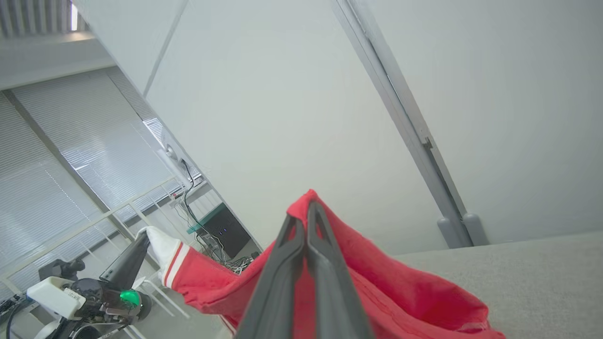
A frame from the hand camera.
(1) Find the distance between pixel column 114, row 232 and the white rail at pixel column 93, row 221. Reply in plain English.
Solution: Just about 0.21 m.
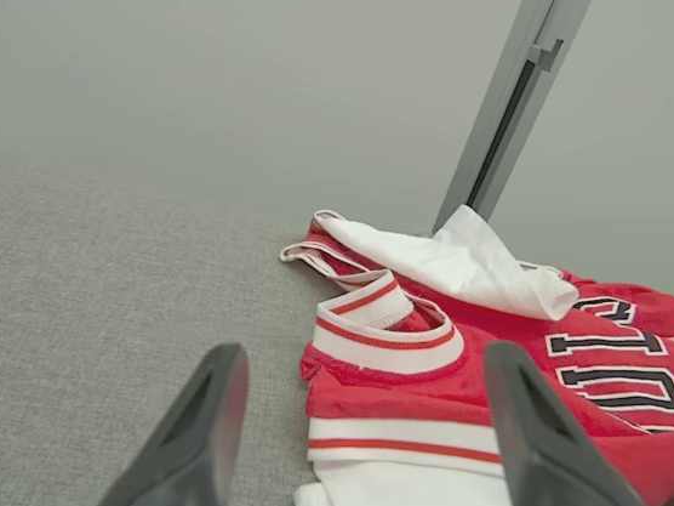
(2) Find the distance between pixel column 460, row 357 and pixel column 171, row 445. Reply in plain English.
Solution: Just about 0.20 m.
